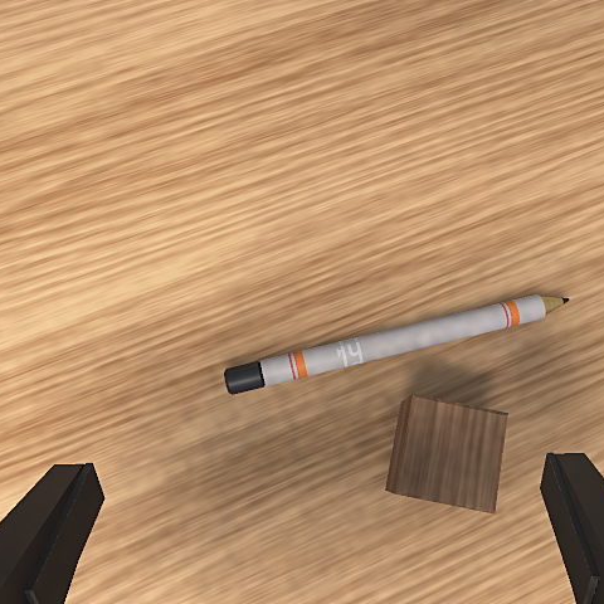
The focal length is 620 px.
required lateral move for the pen ... right
jaw tip to the block distance ... 2.2 inches
the pen offset from the fingertips along pointing direction ... 2.9 inches
the point at (355, 251) lateral offset from jaws ... 0.3 inches right
fingertip plane to the point at (355, 251) ... 4.3 inches
